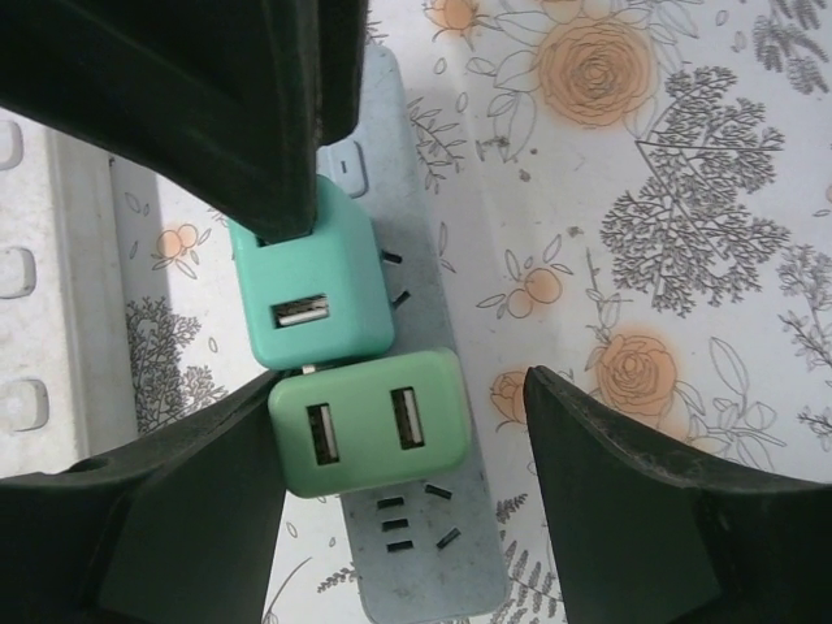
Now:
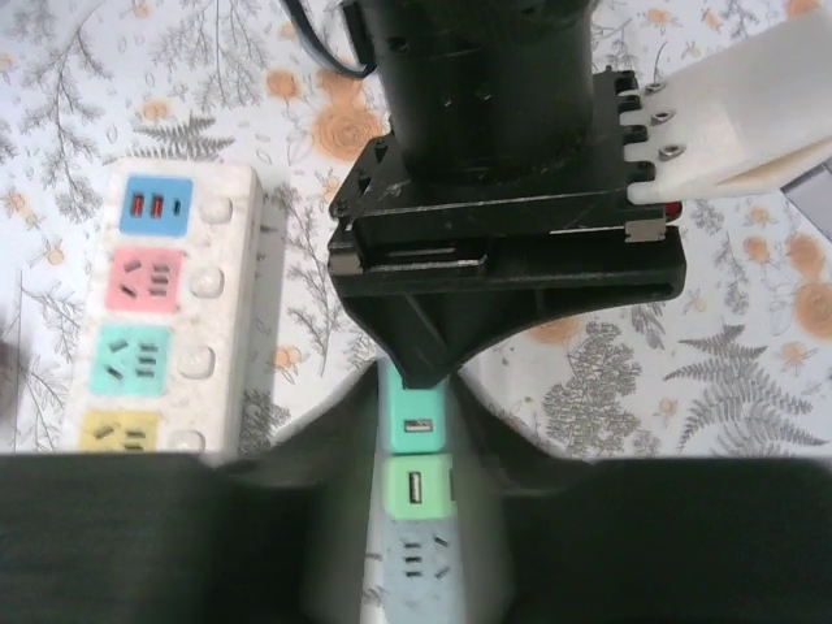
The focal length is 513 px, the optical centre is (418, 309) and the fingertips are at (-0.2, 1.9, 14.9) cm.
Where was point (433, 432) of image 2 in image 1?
[332, 317]
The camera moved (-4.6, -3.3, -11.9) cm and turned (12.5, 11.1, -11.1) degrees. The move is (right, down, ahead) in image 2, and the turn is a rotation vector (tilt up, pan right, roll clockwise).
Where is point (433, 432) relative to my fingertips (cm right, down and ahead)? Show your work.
In image 1: (332, 317)
Lens distortion: small
Without the rotation = (332, 317) rotated by (-12.5, -11.1, 11.1) degrees = (210, 406)
Parallax in x = 210 − 433 = -223 px
Pixels from centre = 210 − 418 = -208 px
Depth = (focal length × move right − pixels from centre × move ahead) ÷ parallax = (513 × (-4.6) − (-208) × (-11.9)) ÷ (-223) = (-2359.8 − 2475.2) ÷ (-223) = -4835 ÷ (-223) = 21.7 cm
Right of the camera = (x − centre x) × depth ÷ focal length = (433 − 418) × 21.7 ÷ 513 = 0.6 cm
Down from the camera = (y − centre y) × depth ÷ focal length = (432 − 309) × 21.7 ÷ 513 = 5.2 cm
Offset = (right, down, depth) − fingertips = (0.6, 5.2, 21.7) − (-0.2, 1.9, 14.9) = (0.8, 3.3, 6.8) cm
Between the fingers? no
